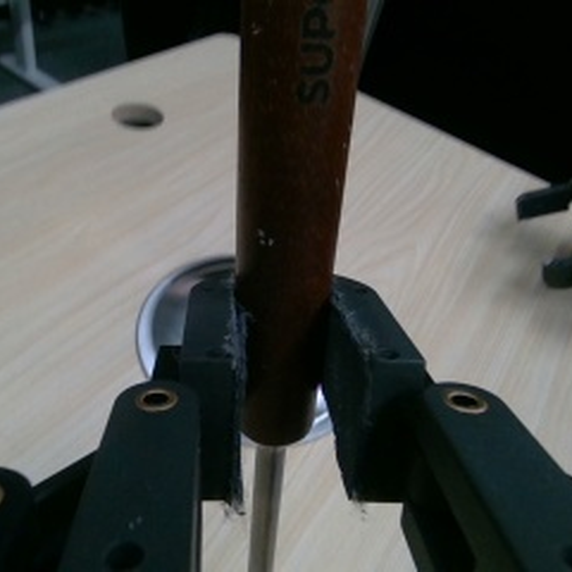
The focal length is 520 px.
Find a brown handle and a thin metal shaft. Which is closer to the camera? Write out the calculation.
Brown handle: pixel (301, 34), depth: about 7.0 cm
Thin metal shaft: pixel (270, 456), depth: about 11.4 cm
Depths: 7.0 < 11.4
Closer: brown handle
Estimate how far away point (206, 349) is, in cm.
7.8
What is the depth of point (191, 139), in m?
0.479
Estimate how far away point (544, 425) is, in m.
0.327
